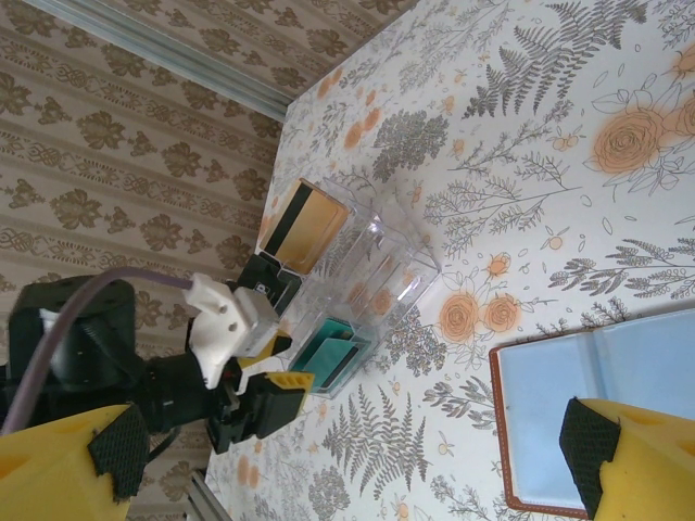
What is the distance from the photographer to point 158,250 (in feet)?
2.463

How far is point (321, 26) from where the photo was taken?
26.07 inches

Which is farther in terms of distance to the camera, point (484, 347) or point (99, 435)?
point (484, 347)

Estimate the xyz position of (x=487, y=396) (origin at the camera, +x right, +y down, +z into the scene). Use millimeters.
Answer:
(100, 100, 310)

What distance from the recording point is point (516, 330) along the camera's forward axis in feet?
0.998

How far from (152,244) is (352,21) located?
0.498 meters

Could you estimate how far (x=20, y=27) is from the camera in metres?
0.658

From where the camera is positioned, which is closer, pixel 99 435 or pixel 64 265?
pixel 99 435

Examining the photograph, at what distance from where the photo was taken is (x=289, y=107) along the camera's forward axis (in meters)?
0.828

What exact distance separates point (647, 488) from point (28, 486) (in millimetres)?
96

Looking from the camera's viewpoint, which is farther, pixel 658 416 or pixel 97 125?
pixel 97 125

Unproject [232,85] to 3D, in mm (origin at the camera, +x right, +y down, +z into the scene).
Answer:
(-228, -339, 817)

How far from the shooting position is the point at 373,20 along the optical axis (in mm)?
627

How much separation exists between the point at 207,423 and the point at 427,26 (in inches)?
19.20

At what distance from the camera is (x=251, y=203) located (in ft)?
2.806

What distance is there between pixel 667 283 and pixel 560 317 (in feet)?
0.210

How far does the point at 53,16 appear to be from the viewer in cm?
68.3

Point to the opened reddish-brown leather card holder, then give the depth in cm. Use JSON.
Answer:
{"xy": [548, 396], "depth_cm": 26.1}
